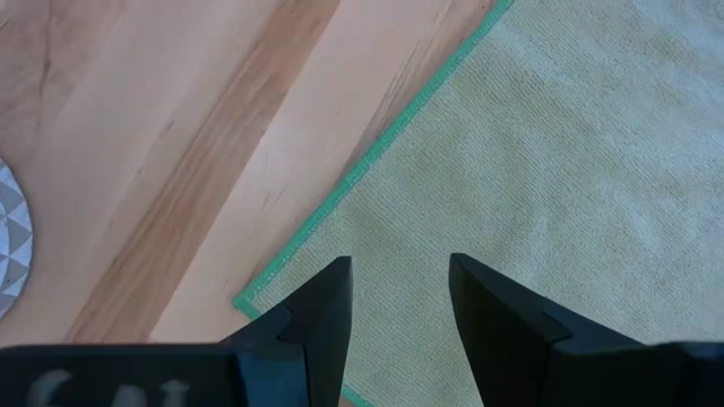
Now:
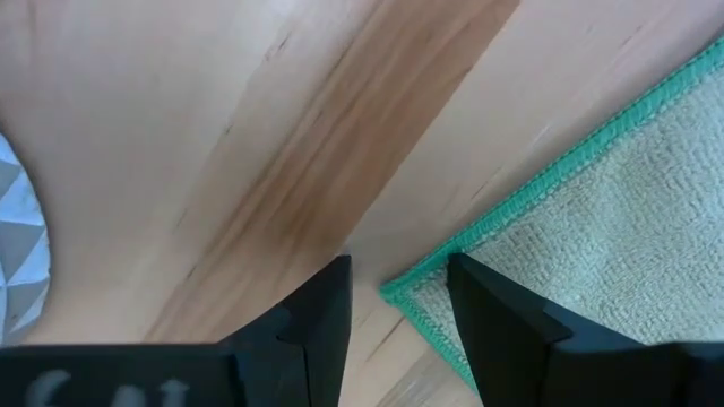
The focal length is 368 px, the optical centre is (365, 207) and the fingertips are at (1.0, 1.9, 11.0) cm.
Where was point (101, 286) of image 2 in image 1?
[58, 276]
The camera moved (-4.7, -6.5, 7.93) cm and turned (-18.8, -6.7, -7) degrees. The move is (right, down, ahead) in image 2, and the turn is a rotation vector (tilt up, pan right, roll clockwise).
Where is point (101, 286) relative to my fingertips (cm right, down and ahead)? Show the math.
In image 1: (58, 276)
Lens distortion: small
Without the rotation = (58, 276) rotated by (18.8, 6.7, 7) degrees = (124, 121)
Disparity in y = 121 - 286 = -165 px
Pixels from centre = 121 - 207 = -86 px
Depth = (focal length × move down - pixels from centre × move ahead) / disparity = (368 × (-6.5) - (-86) × 7.93) / (-165) = (-2392 - (-681.98)) / (-165) = -1710.02 / (-165) = 10.4 cm
Right of the camera ≈ -7.6 cm
Down from the camera ≈ 2.3 cm
From the fingertips = (right, down, depth) - fingertips = (-7.6, 2.3, 10.4) - (1.0, 1.9, 11.0) = (-8.6, 0.4, -0.6) cm
Is that point where the fingertips would close? no
